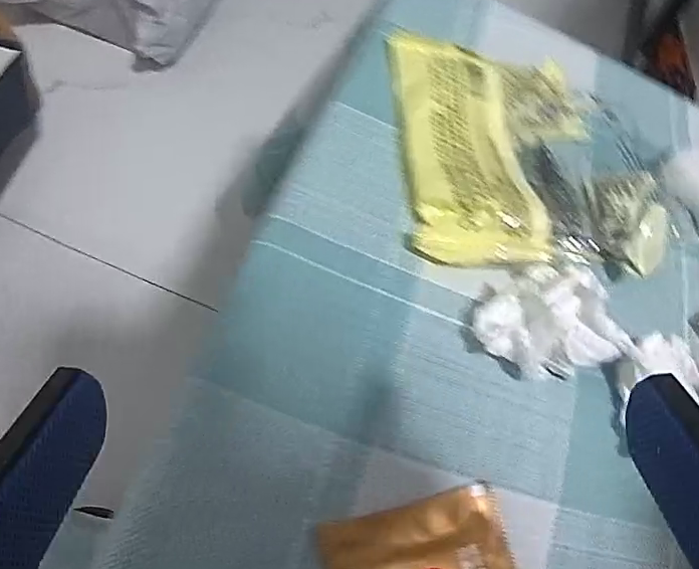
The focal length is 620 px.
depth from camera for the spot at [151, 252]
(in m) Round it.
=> 0.68 m
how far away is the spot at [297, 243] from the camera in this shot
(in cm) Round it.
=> 23 cm
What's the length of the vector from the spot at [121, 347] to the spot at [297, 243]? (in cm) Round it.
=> 45 cm
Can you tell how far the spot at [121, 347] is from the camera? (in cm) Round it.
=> 62 cm
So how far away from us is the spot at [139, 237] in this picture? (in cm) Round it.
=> 68 cm
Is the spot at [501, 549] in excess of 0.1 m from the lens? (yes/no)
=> yes
